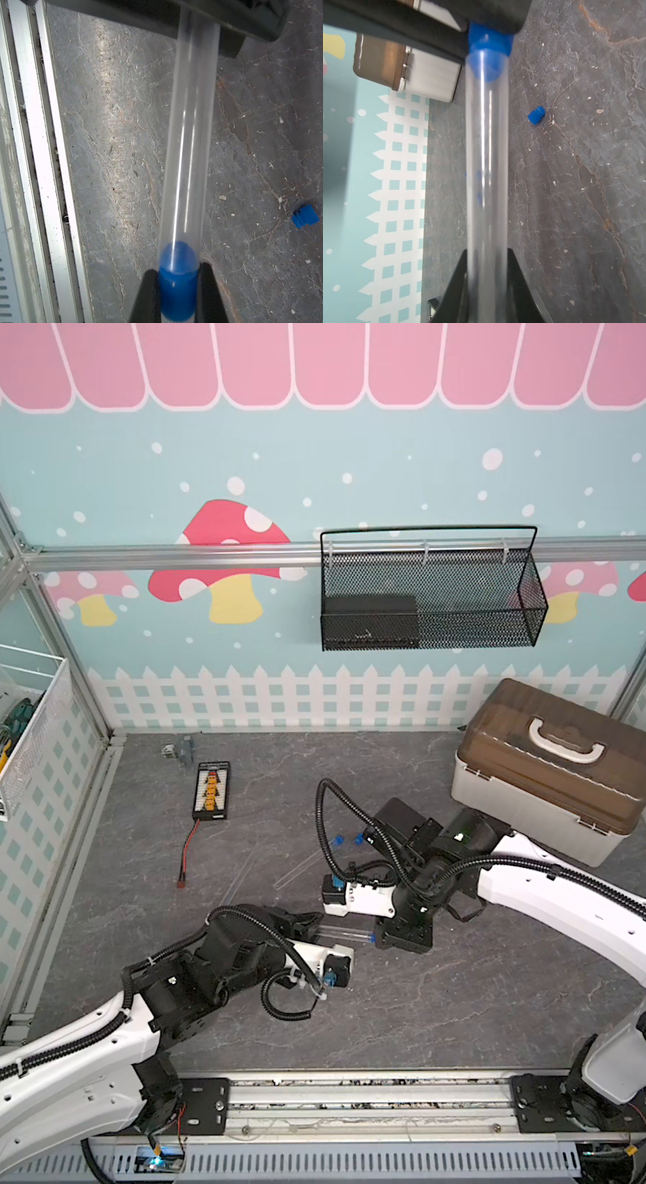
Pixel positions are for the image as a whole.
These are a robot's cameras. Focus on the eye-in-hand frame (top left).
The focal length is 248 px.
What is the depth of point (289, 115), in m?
0.233
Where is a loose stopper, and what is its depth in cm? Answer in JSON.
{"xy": [304, 217], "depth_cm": 23.2}
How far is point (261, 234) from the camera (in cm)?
24.9
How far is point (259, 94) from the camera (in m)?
0.234
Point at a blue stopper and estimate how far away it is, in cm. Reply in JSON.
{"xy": [177, 294], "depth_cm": 8.2}
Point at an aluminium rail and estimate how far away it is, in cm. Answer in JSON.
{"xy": [36, 163], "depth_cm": 27.5}
